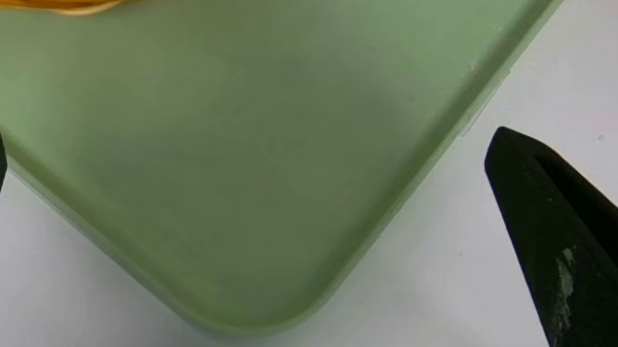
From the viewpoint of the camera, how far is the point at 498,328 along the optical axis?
0.746ft

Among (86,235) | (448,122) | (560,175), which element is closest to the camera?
(560,175)

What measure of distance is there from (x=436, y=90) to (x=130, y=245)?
0.401 feet

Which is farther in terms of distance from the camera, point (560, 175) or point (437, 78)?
point (437, 78)

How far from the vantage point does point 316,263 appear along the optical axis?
0.222 m

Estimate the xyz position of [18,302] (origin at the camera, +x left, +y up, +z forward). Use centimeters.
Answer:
(10.2, -4.6, 20.8)

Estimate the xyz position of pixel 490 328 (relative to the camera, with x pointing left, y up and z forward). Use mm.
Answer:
(-60, -52, 227)

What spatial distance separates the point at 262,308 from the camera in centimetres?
21.8

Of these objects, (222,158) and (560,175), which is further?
(222,158)

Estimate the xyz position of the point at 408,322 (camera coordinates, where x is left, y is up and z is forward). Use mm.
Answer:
(-32, -51, 224)

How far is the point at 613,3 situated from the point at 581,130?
0.165 ft

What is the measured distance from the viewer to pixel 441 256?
229 millimetres

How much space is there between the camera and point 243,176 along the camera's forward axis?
0.737ft

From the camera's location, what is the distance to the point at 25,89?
22.1 centimetres

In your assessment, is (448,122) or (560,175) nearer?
(560,175)

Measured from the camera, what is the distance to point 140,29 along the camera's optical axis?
23.0 centimetres

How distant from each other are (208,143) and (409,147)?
0.071 m

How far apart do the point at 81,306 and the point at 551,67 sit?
0.618 feet

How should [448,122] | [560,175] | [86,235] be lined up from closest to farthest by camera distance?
[560,175] → [86,235] → [448,122]

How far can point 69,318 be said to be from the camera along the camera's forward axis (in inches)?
8.25

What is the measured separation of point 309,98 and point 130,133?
6.6 centimetres

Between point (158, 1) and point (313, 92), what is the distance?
6.8cm

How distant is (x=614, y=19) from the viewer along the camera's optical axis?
0.828ft
